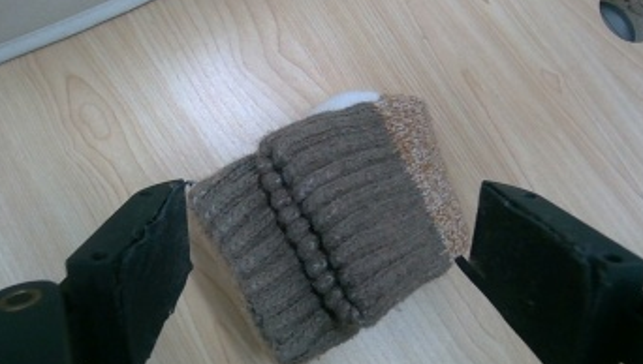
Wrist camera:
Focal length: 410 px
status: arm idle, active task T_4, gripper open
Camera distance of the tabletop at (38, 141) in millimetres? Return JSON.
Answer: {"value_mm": 216}
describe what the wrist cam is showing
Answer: A ribbed grey-brown knitted item with a speckled tan section lies on a light wood-grain surface between two black gripper fingers.
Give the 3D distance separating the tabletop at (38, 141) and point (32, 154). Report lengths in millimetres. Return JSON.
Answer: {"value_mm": 8}
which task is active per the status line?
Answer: T_4
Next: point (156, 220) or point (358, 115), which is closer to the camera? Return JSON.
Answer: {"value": "point (156, 220)"}
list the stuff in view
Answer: A knitted item, a light wood-grain surface, two black gripper fingers, a pale-edged panel at the top left and a round dark hole at the top right.
